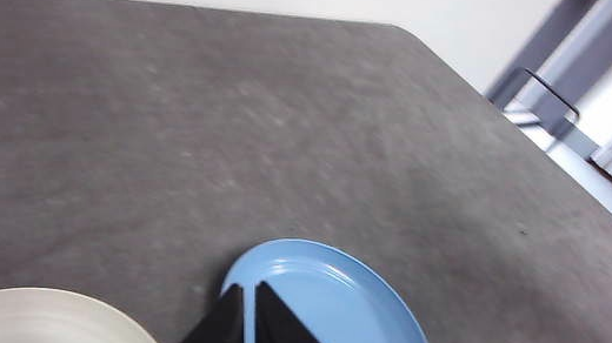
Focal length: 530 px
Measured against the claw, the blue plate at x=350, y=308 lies right.
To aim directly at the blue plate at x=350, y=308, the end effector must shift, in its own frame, down.
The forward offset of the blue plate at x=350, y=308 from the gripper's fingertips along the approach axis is 33 cm.
